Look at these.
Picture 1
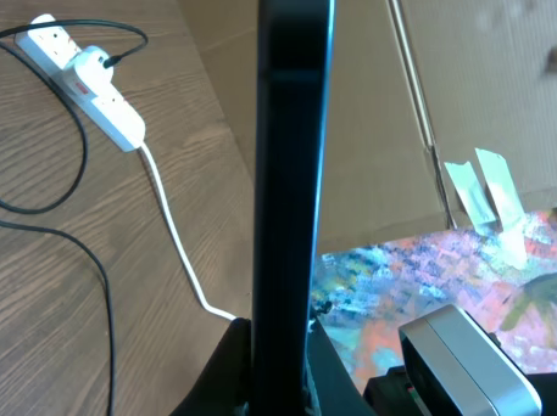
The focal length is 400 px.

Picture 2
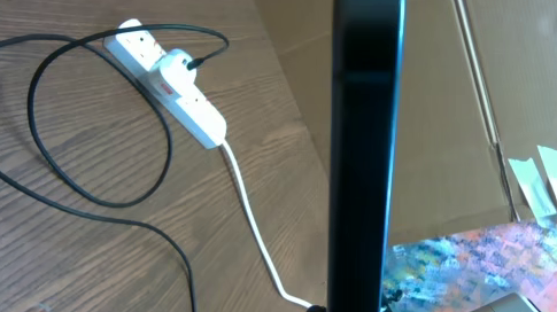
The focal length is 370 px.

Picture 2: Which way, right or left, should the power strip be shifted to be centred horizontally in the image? right
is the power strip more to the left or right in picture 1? left
